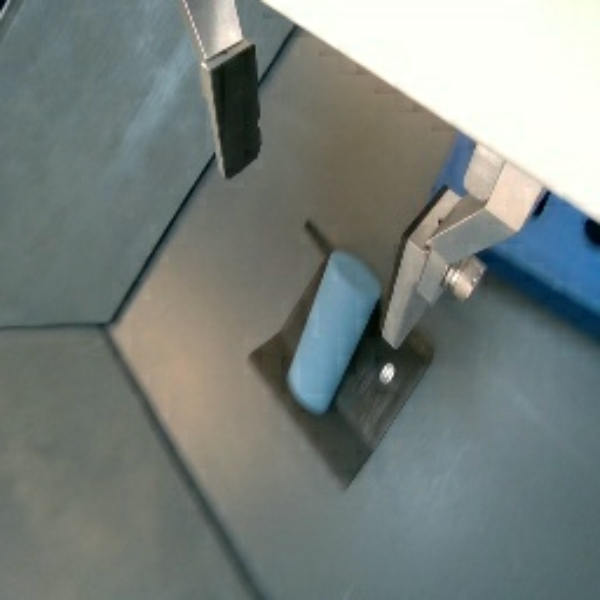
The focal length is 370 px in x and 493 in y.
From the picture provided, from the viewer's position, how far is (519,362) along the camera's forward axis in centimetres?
29.1

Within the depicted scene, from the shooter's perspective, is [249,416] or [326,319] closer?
[326,319]

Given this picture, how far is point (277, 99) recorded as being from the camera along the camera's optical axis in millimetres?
403

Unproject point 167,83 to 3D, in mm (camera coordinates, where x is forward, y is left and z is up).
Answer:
(387, 134, 173)

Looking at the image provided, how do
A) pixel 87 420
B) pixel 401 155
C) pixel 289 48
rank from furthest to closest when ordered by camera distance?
pixel 289 48, pixel 87 420, pixel 401 155

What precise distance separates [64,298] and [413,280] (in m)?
0.431

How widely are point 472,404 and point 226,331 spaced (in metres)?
0.237

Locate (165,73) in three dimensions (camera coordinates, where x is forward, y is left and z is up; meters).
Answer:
(0.384, 0.135, 0.179)

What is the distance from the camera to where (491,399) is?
0.294 meters

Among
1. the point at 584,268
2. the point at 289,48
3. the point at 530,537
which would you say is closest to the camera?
the point at 584,268

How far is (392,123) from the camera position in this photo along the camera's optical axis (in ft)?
1.166

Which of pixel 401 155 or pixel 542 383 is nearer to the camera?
pixel 542 383

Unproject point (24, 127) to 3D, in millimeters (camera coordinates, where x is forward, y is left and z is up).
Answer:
(369, 274, 132)

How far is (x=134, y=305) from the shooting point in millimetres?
430

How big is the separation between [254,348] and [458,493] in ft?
0.675

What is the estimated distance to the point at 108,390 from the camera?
1.309 feet

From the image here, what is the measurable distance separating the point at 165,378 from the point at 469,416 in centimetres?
30.4

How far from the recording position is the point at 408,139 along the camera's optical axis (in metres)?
0.348

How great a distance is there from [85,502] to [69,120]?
0.287 meters

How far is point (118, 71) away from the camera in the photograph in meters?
0.374

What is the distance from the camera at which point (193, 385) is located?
38.9 cm

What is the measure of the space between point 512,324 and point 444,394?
69mm
